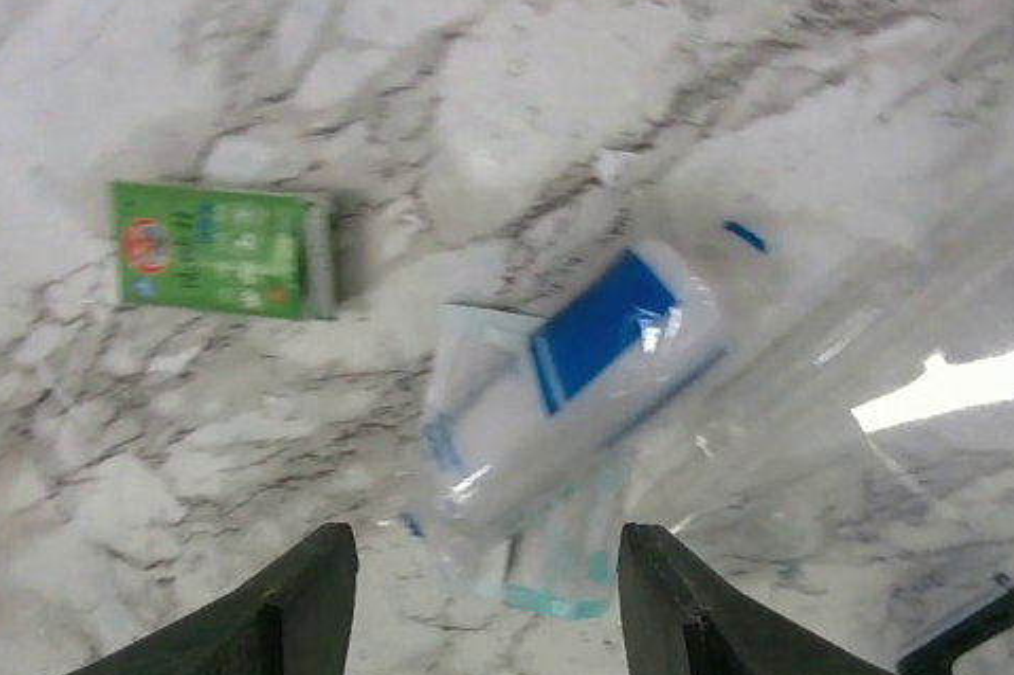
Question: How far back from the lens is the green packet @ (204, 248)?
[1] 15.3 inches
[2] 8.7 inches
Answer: [2] 8.7 inches

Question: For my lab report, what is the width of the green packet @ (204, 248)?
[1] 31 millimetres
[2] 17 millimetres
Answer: [1] 31 millimetres

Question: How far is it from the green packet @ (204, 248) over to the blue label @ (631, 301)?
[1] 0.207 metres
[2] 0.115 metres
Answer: [2] 0.115 metres

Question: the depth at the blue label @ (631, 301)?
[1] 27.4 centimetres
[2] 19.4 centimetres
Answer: [2] 19.4 centimetres

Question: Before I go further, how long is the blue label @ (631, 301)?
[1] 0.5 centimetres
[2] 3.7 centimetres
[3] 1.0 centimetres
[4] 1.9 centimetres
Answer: [2] 3.7 centimetres

